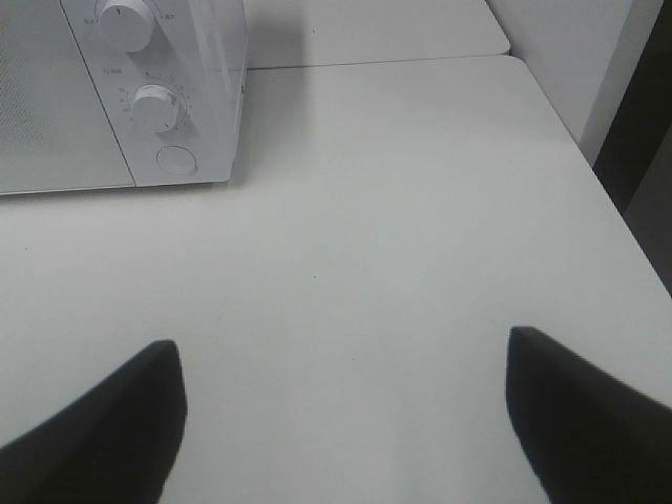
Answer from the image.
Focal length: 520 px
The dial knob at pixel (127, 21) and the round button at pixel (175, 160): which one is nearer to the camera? The dial knob
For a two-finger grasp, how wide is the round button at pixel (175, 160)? 3.6 centimetres
